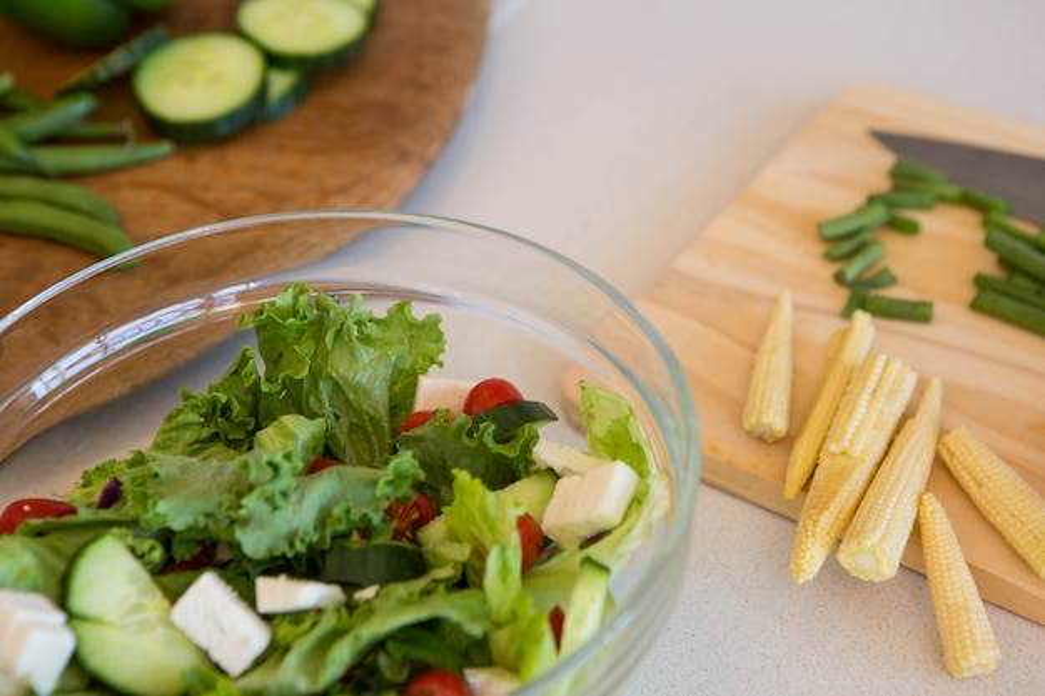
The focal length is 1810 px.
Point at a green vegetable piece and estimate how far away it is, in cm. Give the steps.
Location: (117, 60)
Opposite edges: (60, 94), (167, 29)
Size in the image = sqrt((167 - 60)^2 + (94 - 29)^2) = 125 px
Physical size: about 5.0 cm
Distance = focal length * physical size / size in the image = 1810 * 5.0 / 125 = 72.4 cm
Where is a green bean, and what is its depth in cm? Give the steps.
Location: (898, 307)
Opposite edges: (862, 304), (932, 312)
Size in the image = sqrt((932 - 862)^2 + (312 - 304)^2) = 70 px
Physical size: about 2.3 cm
Distance = focal length * physical size / size in the image = 1810 * 2.3 / 70 = 59.5 cm
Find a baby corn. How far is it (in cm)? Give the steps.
Location: (850, 458)
Opposite edges: (795, 581), (893, 358)
Size in the image = sqrt((893 - 795)^2 + (581 - 358)^2) = 244 px
Physical size: about 7.2 cm
Distance = focal length * physical size / size in the image = 1810 * 7.2 / 244 = 53.4 cm
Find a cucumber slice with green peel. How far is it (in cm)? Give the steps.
Location: (201, 85)
Opposite edges: (137, 99), (264, 74)
Size in the image = sqrt((264 - 137)^2 + (99 - 74)^2) = 129 px
Physical size: about 4.9 cm
Distance = focal length * physical size / size in the image = 1810 * 4.9 / 129 = 68.8 cm
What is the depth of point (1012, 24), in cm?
77.1
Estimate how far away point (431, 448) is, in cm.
48.8
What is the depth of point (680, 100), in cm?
73.5
